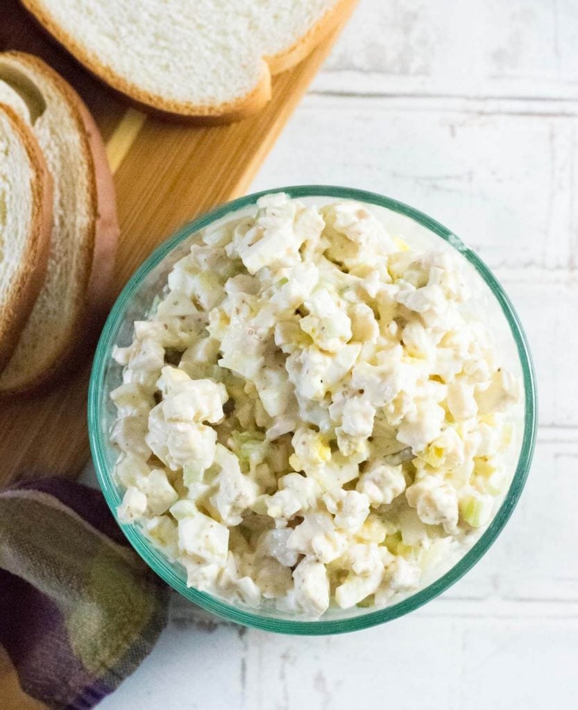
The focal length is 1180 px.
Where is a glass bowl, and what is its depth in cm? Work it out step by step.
Pixel: (141, 306)
Opposite edges: (88, 402), (532, 412)
Apparent size = sqrt((532 - 88)^2 + (412 - 402)^2) = 444 px
Physical size ≈ 17.4 cm
Distance = focal length * physical size / apparent size = 1180 * 17.4 / 444 = 46.2 cm
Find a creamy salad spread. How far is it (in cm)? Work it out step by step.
Pixel: (311, 412)
Opposite edges: (291, 611), (334, 205)
Apparent size = sqrt((334 - 291)^2 + (611 - 205)^2) = 408 px
Physical size ≈ 14.2 cm
Distance = focal length * physical size / apparent size = 1180 * 14.2 / 408 = 41.1 cm
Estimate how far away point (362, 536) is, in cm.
41.2
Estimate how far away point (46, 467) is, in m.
0.52
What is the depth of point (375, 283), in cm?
41.0
